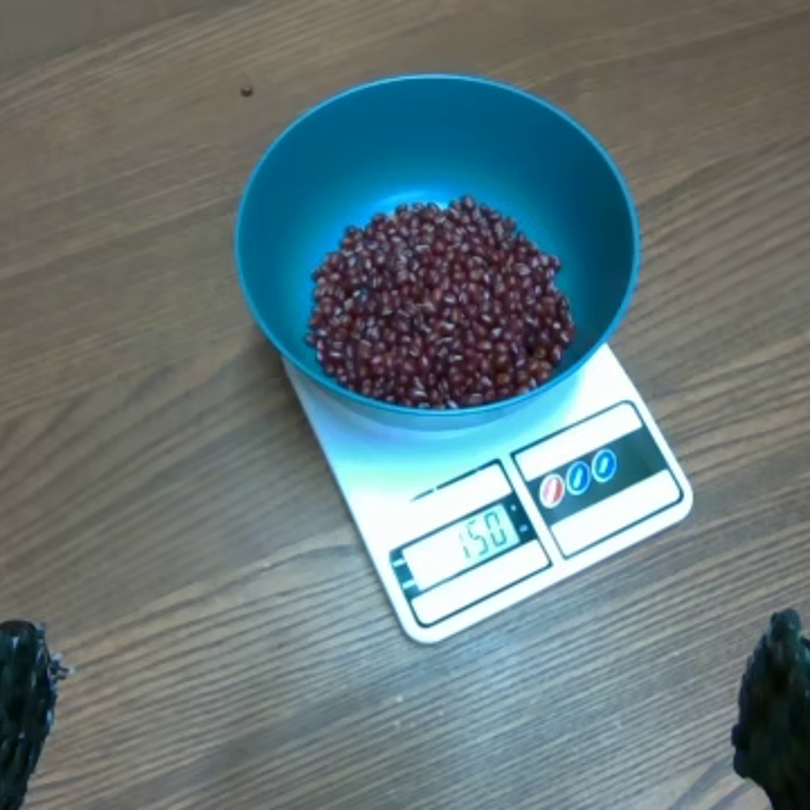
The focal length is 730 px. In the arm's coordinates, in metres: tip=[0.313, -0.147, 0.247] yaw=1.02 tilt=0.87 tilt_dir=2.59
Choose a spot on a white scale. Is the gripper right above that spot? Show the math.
White scale: at (498, 505)
Going straight down, the gripper lands at: (401, 712)
Offset right in the image ≈ 0.044 m
Offset up in the image ≈ 0.091 m
Image right, in the arm's axes = (cos(yaw), sin(yaw)) = (cos(1.02), sin(1.02)) = (0.523, 0.852)
Image up, in the arm's axes = (-sin(yaw), cos(yaw)) = (-0.852, 0.523)
Move = offset right * image right + offset up * image up = 0.044 * (0.523, 0.852) + 0.091 * (-0.852, 0.523) = (-0.055, 0.085) m
New position = tip + move = (0.313, -0.147) + (-0.055, 0.085) = (0.258, -0.062) m
Distance to move = sqrt((-0.055)^2 + 0.085^2) = 0.101 m
Lined up (within 0.02 m)? 0.101 >= 0.02, so no
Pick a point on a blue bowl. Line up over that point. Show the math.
Blue bowl: at (421, 138)
Going straight down, the gripper lands at: (401, 712)
Offset right in the image ≈ 0.005 m
Offset up in the image ≈ 0.258 m
Image right, in the arm's axes = (cos(yaw), sin(yaw)) = (cos(1.02), sin(1.02)) = (0.523, 0.852)
Image up, in the arm's axes = (-sin(yaw), cos(yaw)) = (-0.852, 0.523)
Move = offset right * image right + offset up * image up = 0.005 * (0.523, 0.852) + 0.258 * (-0.852, 0.523) = (-0.217, 0.139) m
New position = tip + move = (0.313, -0.147) + (-0.217, 0.139) = (0.096, -0.008) m
Distance to move = sqrt((-0.217)^2 + 0.139^2) = 0.258 m
Lined up before moving (within 0.02 m)? 0.258 >= 0.02, so no
